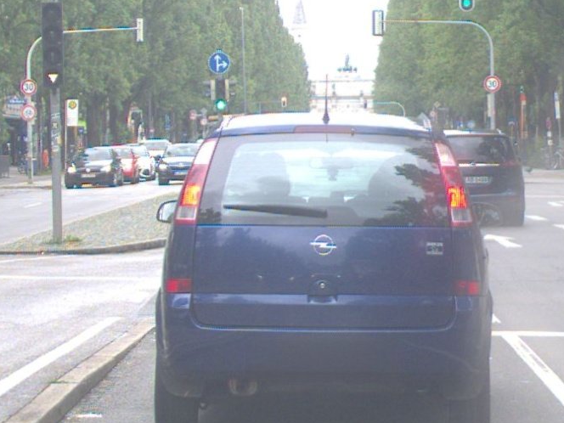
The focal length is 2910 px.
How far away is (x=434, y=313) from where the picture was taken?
1368 centimetres

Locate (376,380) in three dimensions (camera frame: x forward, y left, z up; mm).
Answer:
(13463, -439, -779)

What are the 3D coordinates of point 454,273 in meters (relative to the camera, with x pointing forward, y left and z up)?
(13.70, -0.81, -0.29)

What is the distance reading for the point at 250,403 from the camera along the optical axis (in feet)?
46.7

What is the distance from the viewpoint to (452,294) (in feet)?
45.0

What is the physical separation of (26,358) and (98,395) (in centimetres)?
303

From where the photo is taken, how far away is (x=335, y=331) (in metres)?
13.6

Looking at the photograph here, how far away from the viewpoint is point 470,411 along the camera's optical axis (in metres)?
14.2

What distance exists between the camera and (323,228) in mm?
13787

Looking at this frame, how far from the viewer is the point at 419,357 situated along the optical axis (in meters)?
13.6

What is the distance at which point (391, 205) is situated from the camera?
14234 millimetres

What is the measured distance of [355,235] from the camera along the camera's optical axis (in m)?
13.7

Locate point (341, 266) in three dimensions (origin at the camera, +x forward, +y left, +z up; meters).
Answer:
(13.66, -0.28, -0.26)
